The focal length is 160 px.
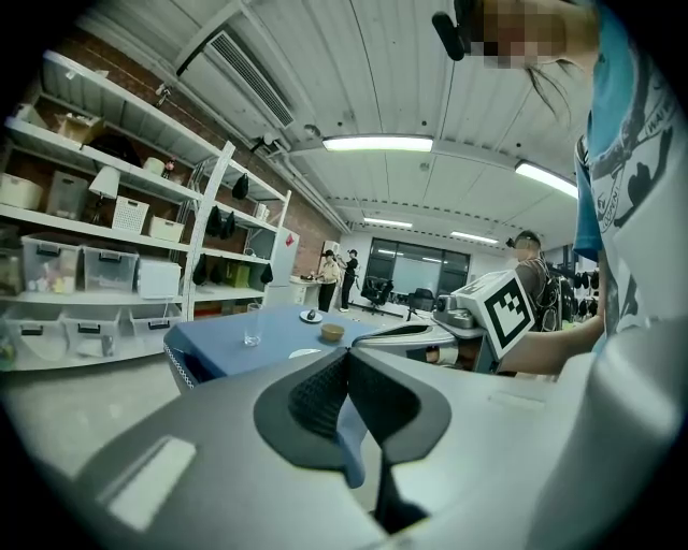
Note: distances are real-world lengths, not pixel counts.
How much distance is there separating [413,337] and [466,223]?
4.005 meters

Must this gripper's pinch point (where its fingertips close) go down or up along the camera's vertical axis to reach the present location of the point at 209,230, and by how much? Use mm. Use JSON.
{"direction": "up", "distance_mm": 393}

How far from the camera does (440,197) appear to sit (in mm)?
2715

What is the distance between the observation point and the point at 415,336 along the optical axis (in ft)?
0.501

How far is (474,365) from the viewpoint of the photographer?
0.112 m

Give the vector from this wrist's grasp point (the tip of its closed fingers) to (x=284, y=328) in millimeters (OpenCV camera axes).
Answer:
(-280, 199, 553)

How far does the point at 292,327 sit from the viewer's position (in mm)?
701

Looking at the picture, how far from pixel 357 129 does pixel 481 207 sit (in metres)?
2.731

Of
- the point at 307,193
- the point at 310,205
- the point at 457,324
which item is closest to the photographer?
the point at 457,324

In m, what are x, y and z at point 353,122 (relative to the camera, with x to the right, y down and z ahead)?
(0.081, -1.798, 1.565)

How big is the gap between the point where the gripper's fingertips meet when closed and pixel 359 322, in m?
0.917

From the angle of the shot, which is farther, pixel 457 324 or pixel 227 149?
pixel 227 149

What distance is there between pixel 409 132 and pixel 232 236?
2.634 meters

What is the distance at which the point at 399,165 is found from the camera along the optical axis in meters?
2.201

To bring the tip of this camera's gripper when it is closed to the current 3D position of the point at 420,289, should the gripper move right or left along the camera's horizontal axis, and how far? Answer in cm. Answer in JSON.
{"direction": "right", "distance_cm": 135.2}

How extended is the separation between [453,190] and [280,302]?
343.9 centimetres

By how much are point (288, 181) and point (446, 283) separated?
5.062m

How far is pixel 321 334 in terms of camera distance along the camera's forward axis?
2.177ft

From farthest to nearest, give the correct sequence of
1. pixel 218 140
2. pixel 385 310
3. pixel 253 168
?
pixel 385 310
pixel 253 168
pixel 218 140

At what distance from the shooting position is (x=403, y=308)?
4.945m

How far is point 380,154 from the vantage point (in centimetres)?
205.2

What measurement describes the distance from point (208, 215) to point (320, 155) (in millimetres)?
2025

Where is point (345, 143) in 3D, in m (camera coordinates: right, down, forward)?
(-0.009, -1.400, 1.512)

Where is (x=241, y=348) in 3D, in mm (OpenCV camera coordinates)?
(-319, 237, 415)

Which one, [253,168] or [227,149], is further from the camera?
[253,168]

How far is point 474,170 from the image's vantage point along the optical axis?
1733mm

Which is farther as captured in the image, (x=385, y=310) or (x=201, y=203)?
(x=385, y=310)
